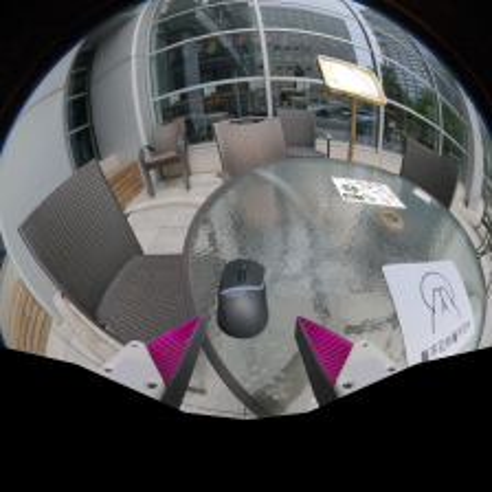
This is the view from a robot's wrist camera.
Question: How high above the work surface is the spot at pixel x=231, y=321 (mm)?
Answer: 26

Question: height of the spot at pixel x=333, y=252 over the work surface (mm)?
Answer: 0

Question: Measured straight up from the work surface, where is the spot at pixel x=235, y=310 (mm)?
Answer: 34

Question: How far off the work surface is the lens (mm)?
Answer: 225

